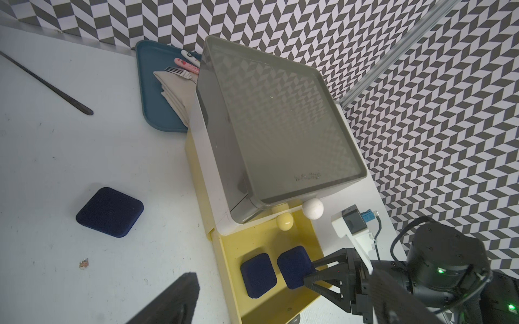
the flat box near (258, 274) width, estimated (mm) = 59
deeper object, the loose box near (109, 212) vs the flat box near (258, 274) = flat box
